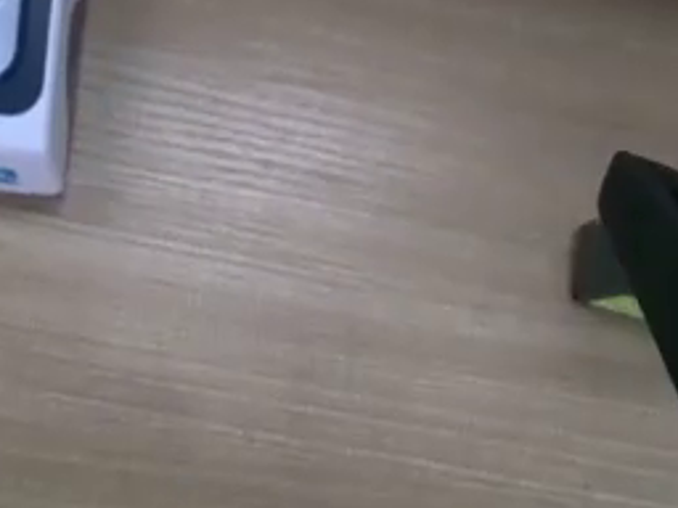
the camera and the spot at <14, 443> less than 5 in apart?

No.

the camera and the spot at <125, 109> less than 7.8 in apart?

No.

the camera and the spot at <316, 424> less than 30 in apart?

Yes.

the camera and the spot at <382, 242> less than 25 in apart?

Yes.

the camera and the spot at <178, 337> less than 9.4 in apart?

No.

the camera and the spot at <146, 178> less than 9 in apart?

No.

